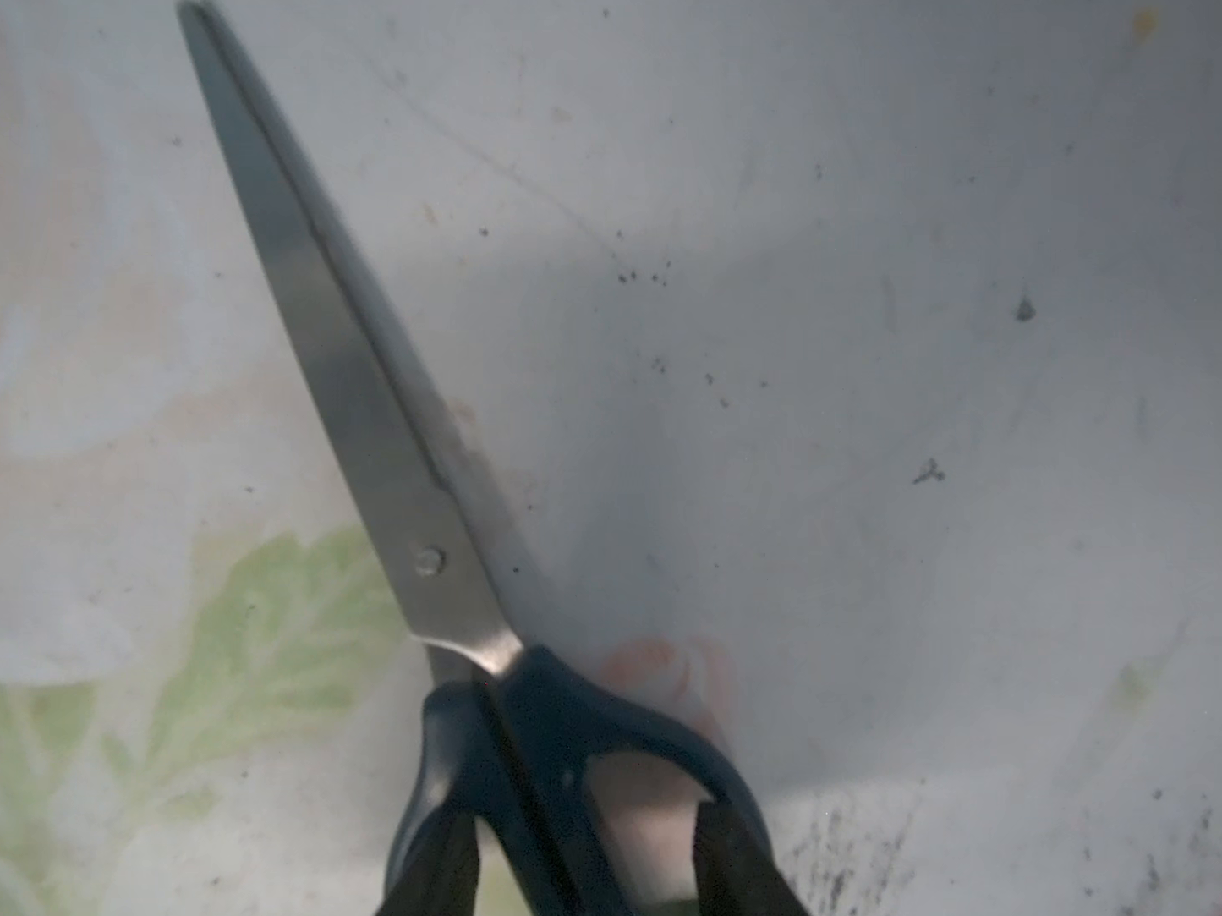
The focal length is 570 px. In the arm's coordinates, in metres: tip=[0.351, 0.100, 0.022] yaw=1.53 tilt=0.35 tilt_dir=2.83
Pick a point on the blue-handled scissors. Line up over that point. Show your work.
Blue-handled scissors: pixel (367, 373)
Where the gripper would land: (576, 828)
Offset right in the picture ≈ -0.034 m
Offset up in the picture ≈ 0.070 m
Picture right, in the arm's axes = (cos(yaw), sin(yaw)) = (cos(1.53), sin(1.53)) = (0.041, 0.999)
Picture up, in the arm's axes = (-sin(yaw), cos(yaw)) = (-0.999, 0.041)
Move = offset right × picture right + offset up × picture up = -0.034 × (0.041, 0.999) + 0.070 × (-0.999, 0.041) = (-0.071, -0.031) m
New position = tip + move = (0.351, 0.100) + (-0.071, -0.031) = (0.280, 0.069) m
Length of the move = √((-0.071)² + (-0.031)²) = 0.077 m
Lined up before moving (within 0.02 m)? 0.077 ≥ 0.02, so no
